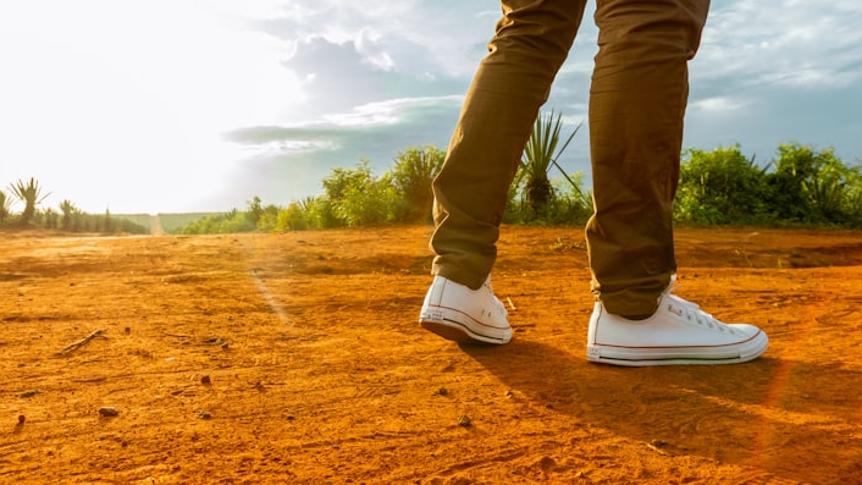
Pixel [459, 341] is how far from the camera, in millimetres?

1334

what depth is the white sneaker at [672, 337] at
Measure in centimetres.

122.6

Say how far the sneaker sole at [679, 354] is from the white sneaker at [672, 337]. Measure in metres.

0.030

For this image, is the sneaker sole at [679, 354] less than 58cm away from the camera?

No

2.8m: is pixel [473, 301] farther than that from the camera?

No

